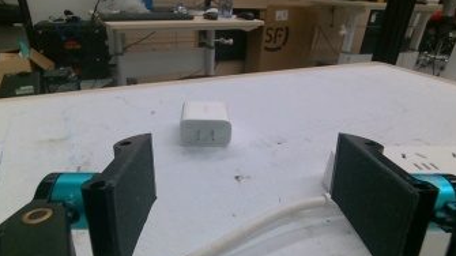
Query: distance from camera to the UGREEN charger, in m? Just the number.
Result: 0.266
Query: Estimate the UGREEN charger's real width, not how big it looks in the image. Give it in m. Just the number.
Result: 0.045
